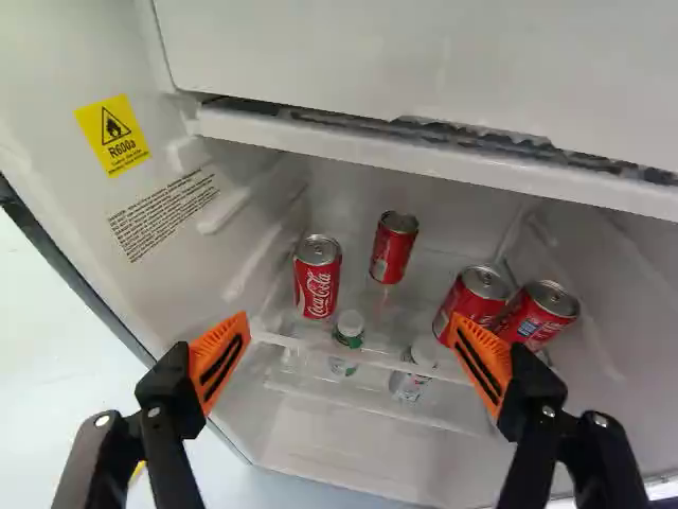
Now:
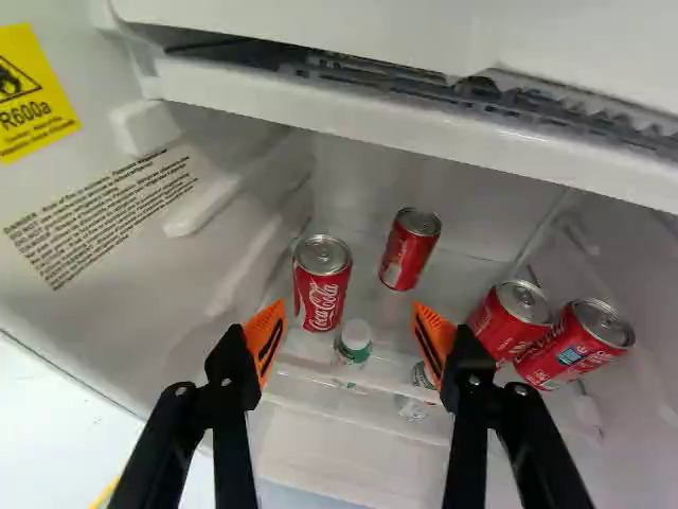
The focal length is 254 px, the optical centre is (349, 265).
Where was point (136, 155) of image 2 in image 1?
[182, 173]
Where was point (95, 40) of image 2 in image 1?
[161, 100]
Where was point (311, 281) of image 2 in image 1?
[308, 271]
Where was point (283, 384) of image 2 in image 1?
[286, 371]
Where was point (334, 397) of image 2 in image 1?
[333, 382]
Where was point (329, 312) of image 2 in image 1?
[325, 299]
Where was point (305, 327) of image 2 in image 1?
[305, 314]
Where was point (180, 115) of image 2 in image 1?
[210, 145]
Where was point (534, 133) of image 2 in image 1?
[445, 150]
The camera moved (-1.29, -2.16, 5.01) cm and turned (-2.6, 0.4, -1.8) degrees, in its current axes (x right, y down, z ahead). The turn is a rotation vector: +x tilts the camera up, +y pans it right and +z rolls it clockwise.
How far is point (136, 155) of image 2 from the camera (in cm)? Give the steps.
In image 1: (182, 173)
Lens distortion: small
Corrected for the turn = (182, 173) rotated by (2.6, -0.4, 1.8) degrees = (180, 154)
Parallax in x = 180 - 136 = 44 px
Pixels from centre = 180 - 349 = -169 px
Depth = (focal length * move right - pixels from centre * move ahead) / parallax = (254 * (-1.29) - (-169) * 5.01) / 44 = (-327.66 - (-846.69)) / 44 = 519.03 / 44 = 11.8 cm
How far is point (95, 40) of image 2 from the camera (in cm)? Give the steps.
In image 1: (161, 100)
Lens distortion: too large to triangulate
Depth ~ 8.7 cm
